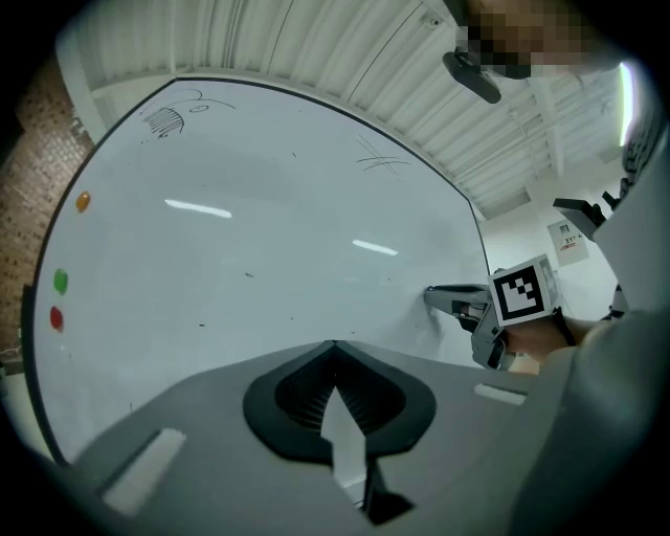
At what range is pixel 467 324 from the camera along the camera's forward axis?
218mm

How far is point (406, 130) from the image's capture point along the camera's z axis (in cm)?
135.4

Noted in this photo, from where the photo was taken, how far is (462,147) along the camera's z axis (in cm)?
131.3

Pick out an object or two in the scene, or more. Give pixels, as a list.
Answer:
- whiteboard [273,242]

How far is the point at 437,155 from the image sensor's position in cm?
153.9
